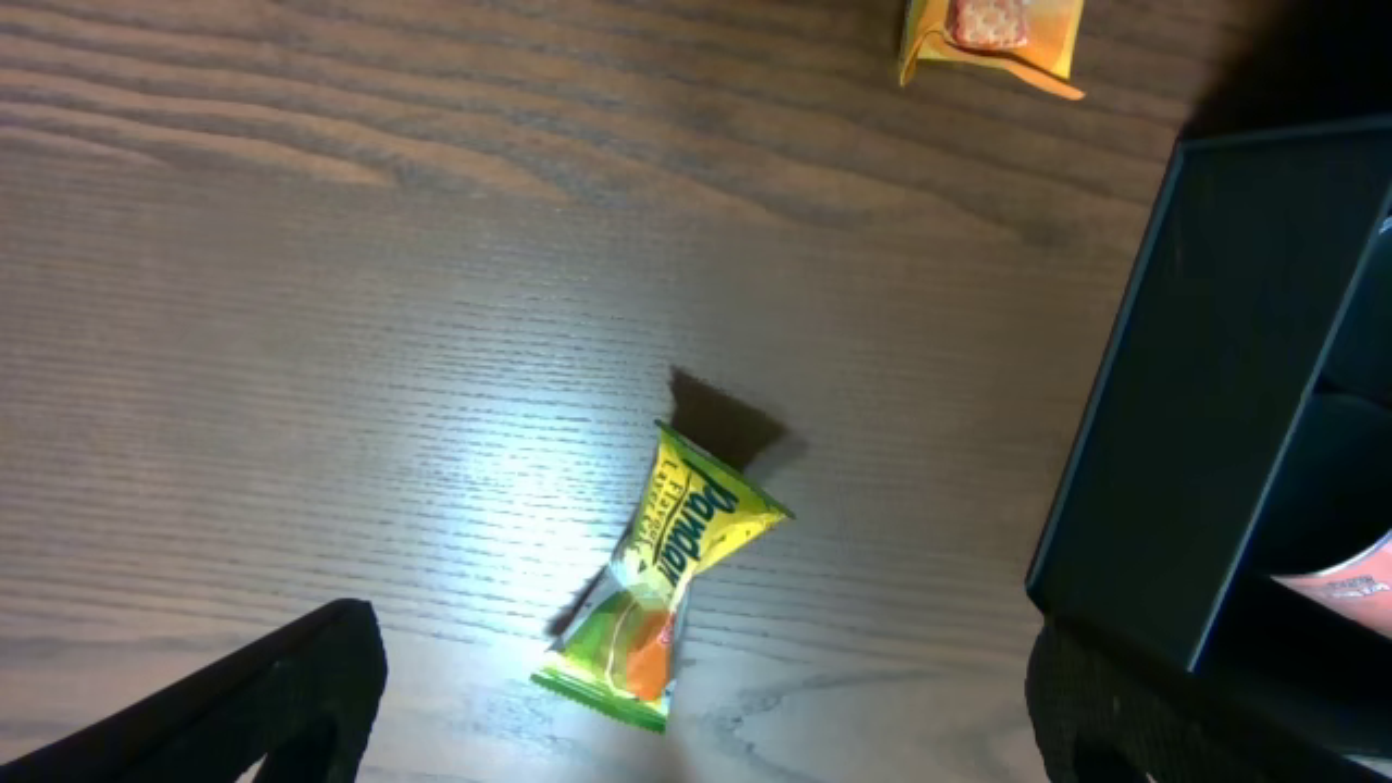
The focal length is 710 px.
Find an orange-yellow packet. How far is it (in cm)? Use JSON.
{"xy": [1027, 51], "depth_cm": 21.1}
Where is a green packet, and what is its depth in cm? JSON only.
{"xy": [703, 512], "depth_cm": 23.8}
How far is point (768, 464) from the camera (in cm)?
27.2
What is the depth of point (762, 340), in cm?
25.8
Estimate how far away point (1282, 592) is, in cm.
27.9
